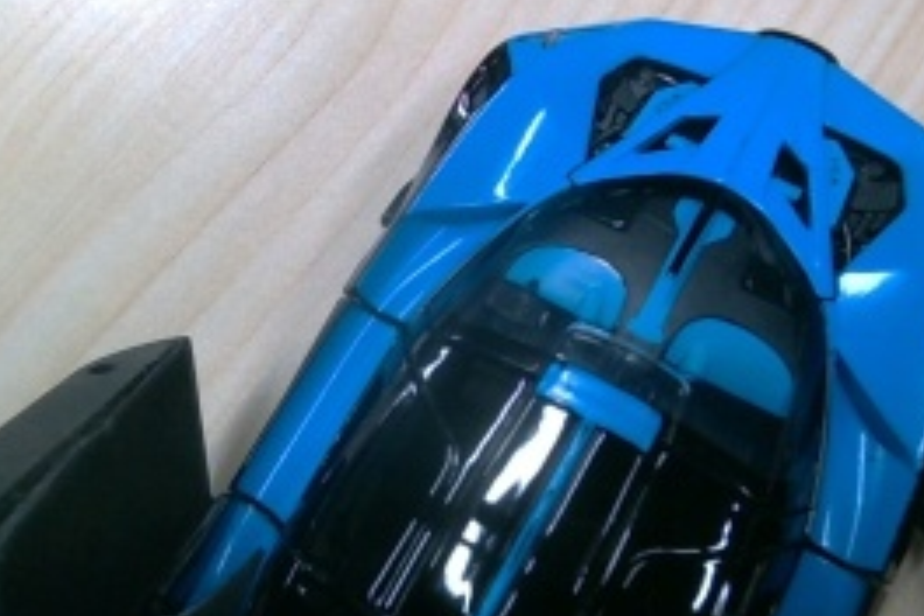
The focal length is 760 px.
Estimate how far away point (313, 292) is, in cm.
11.3
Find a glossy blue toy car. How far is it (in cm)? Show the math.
Position in the image: (558, 526)
Endpoints: (347, 290), (873, 590)
Size in the image = √((873 − 347)² + (590 − 290)²) = 606 px
Physical size ≈ 5.7 cm
Depth = focal length × physical size / size in the image = 760 × 5.7 / 606 = 7.1 cm
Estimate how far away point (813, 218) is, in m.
0.074
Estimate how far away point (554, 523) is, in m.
0.069
